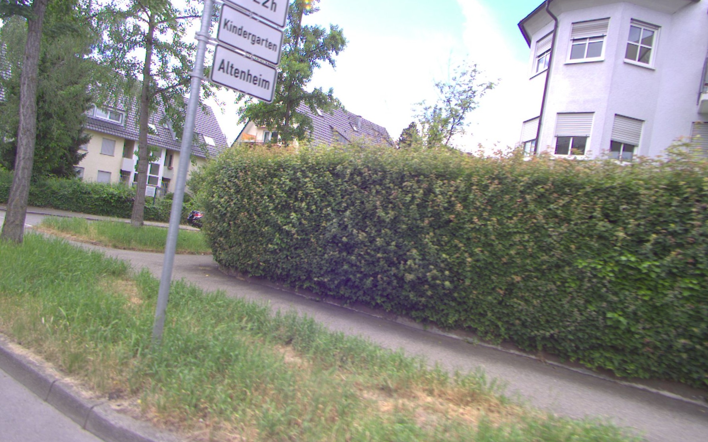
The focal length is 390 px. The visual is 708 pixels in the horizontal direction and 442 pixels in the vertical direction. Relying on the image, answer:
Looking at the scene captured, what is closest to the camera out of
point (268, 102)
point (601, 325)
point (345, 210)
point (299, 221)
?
point (268, 102)

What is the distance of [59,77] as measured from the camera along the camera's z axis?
18.0m

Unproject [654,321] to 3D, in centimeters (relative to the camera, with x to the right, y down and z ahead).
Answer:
(333, 107, 437)

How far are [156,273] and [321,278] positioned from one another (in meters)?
3.40

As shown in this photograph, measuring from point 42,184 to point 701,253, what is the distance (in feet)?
77.1

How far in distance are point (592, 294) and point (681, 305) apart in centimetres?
81

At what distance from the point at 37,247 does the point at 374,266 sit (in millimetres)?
5244

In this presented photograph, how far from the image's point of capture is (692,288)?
13.6 ft

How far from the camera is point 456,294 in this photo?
5515 mm

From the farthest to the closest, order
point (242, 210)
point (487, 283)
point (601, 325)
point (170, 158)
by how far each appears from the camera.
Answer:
1. point (170, 158)
2. point (242, 210)
3. point (487, 283)
4. point (601, 325)

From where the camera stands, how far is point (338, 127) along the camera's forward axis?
266 inches

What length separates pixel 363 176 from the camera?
6335 millimetres

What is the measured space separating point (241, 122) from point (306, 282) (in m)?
14.4

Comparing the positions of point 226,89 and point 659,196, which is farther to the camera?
point 659,196

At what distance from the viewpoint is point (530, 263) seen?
4960 millimetres

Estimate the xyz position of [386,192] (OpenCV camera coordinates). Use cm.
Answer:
(48, -41, 597)

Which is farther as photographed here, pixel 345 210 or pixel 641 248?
pixel 345 210

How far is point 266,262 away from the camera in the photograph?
7336 mm

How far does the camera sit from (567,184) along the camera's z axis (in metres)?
5.00

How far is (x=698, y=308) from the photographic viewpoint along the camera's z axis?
4.12m

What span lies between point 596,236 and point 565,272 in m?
0.54

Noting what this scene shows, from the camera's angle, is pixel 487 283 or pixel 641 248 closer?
pixel 641 248

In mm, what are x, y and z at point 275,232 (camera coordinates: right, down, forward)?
(-1414, 196, 7066)
